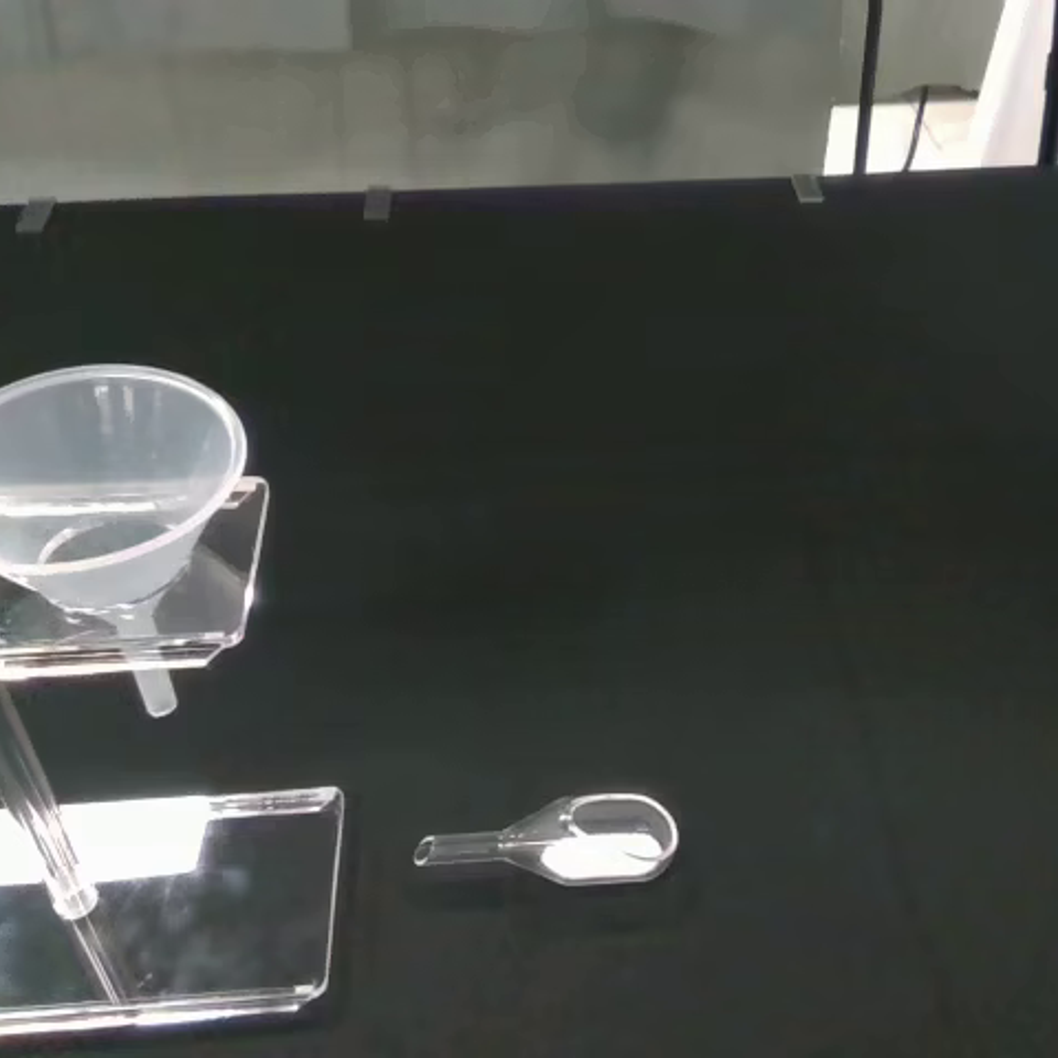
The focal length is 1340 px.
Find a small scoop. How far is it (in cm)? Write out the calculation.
Pixel: (569, 838)
Edge pixels: (424, 839), (677, 839)
Apparent size = 677 − 424 = 253 px
Physical size ≈ 10.4 cm
Depth = focal length × physical size / apparent size = 1340 × 10.4 / 253 = 55.1 cm
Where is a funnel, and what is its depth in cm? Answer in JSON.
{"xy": [93, 488], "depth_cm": 42.4}
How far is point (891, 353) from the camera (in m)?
0.836
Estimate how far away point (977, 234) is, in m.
0.948
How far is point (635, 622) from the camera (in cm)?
65.7
